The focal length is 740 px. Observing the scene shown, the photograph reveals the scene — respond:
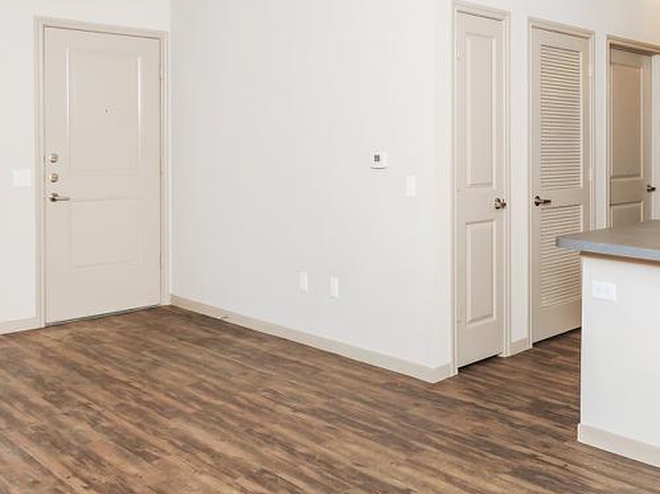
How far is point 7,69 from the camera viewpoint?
5.64 m

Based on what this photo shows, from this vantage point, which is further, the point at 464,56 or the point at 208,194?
the point at 208,194

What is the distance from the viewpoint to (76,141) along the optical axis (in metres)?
6.01

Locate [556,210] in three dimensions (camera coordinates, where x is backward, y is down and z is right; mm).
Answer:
(-5119, -263, 1627)

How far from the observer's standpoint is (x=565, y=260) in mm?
5259

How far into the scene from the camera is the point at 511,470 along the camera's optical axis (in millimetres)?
3229

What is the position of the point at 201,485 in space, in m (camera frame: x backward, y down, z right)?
(-3.26, 0.98, -0.51)

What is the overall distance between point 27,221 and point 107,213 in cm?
62

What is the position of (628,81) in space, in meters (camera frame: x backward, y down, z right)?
(-5.73, -1.36, 2.46)

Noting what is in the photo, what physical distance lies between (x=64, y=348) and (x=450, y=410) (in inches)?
113

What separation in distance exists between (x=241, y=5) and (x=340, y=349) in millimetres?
2701

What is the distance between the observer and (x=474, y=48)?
4.45 metres

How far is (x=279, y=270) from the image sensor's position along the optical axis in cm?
550

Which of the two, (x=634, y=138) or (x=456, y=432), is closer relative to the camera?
(x=456, y=432)

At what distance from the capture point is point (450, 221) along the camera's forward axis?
4.40 m

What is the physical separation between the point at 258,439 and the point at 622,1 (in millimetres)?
4322

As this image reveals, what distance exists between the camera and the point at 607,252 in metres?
3.11

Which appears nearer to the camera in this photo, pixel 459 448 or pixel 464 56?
pixel 459 448

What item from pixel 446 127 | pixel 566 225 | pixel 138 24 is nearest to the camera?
pixel 446 127

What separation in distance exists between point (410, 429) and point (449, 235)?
4.00ft

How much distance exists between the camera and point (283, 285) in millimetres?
5481

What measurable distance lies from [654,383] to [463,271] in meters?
1.54

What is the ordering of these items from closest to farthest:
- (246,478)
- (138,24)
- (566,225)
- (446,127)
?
(246,478) → (446,127) → (566,225) → (138,24)
